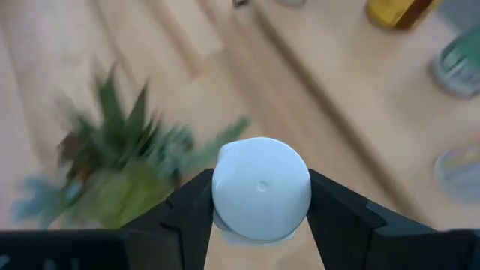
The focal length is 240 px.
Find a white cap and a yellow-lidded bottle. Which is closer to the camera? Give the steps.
White cap: pixel (260, 187), depth ≈ 9.3 cm
Yellow-lidded bottle: pixel (397, 14), depth ≈ 27.9 cm
Compare the depths: 9.3 < 27.9
Answer: white cap
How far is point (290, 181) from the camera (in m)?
0.095
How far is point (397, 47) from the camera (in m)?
0.298
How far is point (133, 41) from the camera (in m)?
0.352
